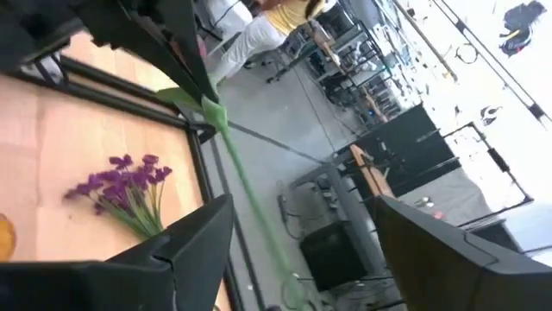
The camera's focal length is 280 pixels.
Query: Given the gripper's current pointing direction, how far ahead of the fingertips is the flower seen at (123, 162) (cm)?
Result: 33.8 cm
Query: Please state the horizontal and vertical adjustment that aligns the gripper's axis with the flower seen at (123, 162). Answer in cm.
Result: Left by 27.1 cm, down by 11.8 cm
